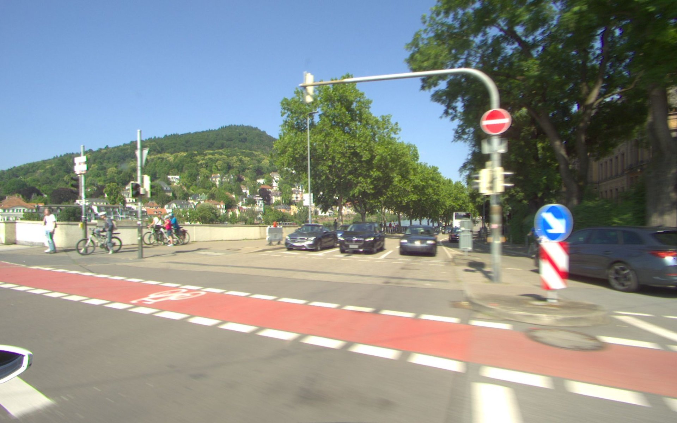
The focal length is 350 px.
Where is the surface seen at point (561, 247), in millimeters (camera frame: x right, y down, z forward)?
(3643, 474, 5660)

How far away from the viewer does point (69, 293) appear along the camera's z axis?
716cm

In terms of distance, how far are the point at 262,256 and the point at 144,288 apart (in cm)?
720

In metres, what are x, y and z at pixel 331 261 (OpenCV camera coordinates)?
(-0.27, 1.62, 13.35)

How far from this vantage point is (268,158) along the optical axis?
38.6m

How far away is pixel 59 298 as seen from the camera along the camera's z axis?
6719mm

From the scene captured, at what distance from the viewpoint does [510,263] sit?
14319 millimetres

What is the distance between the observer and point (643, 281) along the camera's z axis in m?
7.22

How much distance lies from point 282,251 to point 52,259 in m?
9.23

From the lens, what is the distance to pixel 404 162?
3482 cm

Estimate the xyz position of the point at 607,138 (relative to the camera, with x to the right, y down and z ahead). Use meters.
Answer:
(18.10, -5.18, 23.36)

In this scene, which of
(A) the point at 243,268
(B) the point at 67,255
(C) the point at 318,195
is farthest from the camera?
(C) the point at 318,195

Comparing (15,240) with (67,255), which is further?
(15,240)

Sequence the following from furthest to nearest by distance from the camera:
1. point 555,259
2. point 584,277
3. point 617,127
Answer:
point 617,127
point 584,277
point 555,259

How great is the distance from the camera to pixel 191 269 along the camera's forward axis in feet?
35.5

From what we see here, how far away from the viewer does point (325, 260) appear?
1367 centimetres

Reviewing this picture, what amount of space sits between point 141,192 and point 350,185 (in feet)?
87.8

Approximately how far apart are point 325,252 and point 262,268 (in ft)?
20.7

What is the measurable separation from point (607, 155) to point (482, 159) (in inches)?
397

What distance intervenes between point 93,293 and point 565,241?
9054 millimetres

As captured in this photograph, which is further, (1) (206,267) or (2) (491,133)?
(1) (206,267)

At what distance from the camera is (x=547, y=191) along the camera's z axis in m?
22.4

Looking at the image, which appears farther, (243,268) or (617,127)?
(617,127)
